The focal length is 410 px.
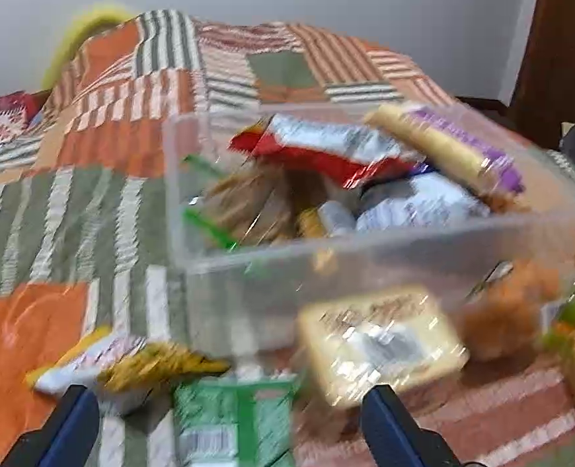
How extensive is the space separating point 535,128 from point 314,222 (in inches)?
91.86

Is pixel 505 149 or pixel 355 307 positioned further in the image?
pixel 505 149

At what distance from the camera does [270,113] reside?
0.290 meters

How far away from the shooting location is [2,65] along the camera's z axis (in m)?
1.153

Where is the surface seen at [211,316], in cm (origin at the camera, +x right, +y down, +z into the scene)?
(-3.6, 3.9, 18.8)

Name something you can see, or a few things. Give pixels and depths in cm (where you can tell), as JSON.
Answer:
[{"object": "yellow packet", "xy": [137, 364], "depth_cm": 16.5}, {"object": "clear plastic bin", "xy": [363, 253]}, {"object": "purple-labelled cracker pack", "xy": [449, 147], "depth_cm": 24.2}, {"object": "green packet", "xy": [238, 438], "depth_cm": 14.9}, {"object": "red packet", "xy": [323, 147], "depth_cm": 23.4}, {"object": "clear-wrapped cake", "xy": [381, 337]}]

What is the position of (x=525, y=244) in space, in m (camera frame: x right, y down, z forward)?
(0.141, 0.002, 0.210)

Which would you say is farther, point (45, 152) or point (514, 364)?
point (45, 152)

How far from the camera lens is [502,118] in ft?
7.030

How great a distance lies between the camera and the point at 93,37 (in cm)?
70.2

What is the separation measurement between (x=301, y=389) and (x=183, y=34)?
0.622 m

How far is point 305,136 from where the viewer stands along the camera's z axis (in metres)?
0.231

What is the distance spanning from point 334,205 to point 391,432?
0.177 m

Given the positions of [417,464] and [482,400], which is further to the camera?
[482,400]

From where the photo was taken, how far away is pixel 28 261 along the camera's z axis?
247mm

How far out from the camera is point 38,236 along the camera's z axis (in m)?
0.262

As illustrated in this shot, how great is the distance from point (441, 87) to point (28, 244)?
2203mm

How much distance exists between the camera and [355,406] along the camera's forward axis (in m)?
0.154
